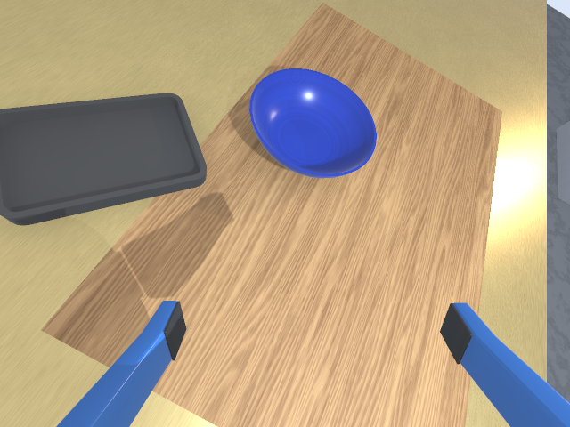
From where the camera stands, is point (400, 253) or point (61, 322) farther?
point (400, 253)

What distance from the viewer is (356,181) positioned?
36.9 centimetres

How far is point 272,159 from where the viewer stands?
34.8cm

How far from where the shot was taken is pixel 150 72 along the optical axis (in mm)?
352

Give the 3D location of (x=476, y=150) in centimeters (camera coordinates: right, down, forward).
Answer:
(30.2, -9.9, 45.8)

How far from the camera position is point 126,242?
267 millimetres

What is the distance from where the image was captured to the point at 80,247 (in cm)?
25.6

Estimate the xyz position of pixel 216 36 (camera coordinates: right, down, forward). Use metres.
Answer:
(-0.095, -0.247, 0.407)

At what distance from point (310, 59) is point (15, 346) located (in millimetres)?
468

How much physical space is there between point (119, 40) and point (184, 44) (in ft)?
0.252

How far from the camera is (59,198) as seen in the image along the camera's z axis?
264 millimetres

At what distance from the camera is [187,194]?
0.302 m

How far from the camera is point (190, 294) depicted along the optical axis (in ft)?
0.866

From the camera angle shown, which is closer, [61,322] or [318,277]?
[61,322]

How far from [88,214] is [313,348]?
0.796 feet

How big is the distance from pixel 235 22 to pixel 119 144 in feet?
0.870

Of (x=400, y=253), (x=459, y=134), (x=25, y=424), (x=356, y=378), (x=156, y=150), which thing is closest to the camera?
(x=25, y=424)
